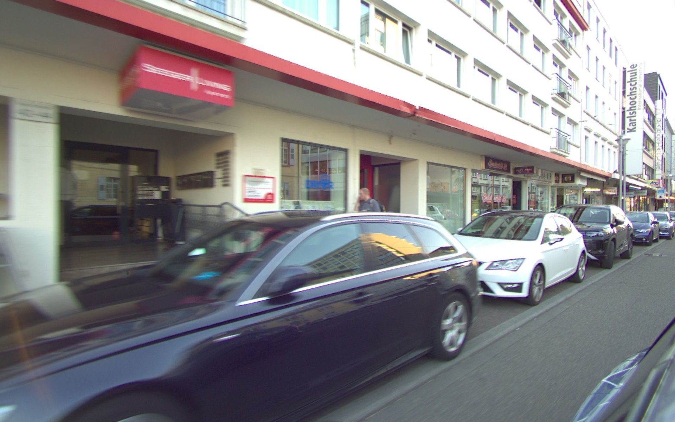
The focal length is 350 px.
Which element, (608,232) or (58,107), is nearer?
(58,107)

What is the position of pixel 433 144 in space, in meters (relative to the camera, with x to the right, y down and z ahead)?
(3.17, -1.91, 10.98)

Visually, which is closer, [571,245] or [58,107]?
[58,107]

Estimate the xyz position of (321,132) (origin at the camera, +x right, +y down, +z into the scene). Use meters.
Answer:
(-0.25, -1.63, 7.90)

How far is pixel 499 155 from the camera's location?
13.8 meters

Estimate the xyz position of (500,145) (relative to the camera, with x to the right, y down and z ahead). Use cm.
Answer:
(557, -198, 1164)

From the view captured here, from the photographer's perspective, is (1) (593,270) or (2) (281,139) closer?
(2) (281,139)

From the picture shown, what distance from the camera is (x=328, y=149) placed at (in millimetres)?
9132

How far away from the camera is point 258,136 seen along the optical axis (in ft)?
22.4

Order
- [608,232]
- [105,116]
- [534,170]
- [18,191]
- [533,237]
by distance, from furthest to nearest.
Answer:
[534,170] > [608,232] > [533,237] > [105,116] > [18,191]

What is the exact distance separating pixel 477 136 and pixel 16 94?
10.0 m

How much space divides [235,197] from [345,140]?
313 centimetres

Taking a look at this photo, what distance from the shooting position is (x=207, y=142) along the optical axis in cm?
750

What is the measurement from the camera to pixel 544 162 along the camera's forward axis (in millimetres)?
16138

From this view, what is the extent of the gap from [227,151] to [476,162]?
31.4 ft

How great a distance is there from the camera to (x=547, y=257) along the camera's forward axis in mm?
5581

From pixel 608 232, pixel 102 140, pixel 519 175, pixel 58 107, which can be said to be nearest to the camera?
pixel 58 107

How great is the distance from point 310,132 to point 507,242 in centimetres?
444

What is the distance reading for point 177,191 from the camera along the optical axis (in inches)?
352

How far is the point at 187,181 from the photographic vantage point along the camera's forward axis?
26.4 ft

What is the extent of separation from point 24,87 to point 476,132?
9399 mm

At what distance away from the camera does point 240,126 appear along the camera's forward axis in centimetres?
658

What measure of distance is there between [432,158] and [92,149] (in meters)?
9.19
